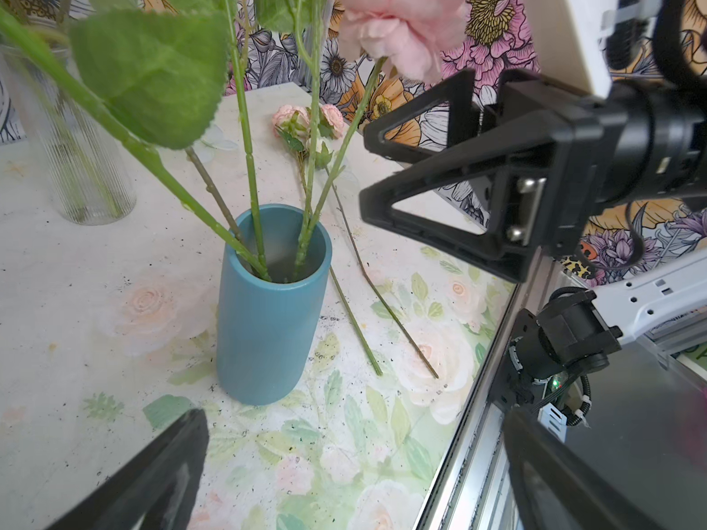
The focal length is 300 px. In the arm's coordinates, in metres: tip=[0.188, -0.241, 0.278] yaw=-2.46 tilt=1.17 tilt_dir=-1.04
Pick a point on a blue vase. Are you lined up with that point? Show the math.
Blue vase: at (269, 313)
Going straight down, the gripper lands at: (270, 487)
Error right in the image ≈ -0.033 m
Error up in the image ≈ 0.078 m
Image right, in the arm's axes = (cos(yaw), sin(yaw)) = (cos(-2.46), sin(-2.46)) = (-0.777, -0.630)
Image up, in the arm's axes = (-sin(yaw), cos(yaw)) = (0.630, -0.777)
Move = error right × image right + error up × image up = -0.033 × (-0.777, -0.630) + 0.078 × (0.630, -0.777) = (0.075, -0.040) m
New position = tip + move = (0.188, -0.241) + (0.075, -0.040) = (0.263, -0.281) m
Length of the move = √(0.075² + (-0.040)²) = 0.085 m
Lined up (within 0.02 m)? 0.085 ≥ 0.02, so no
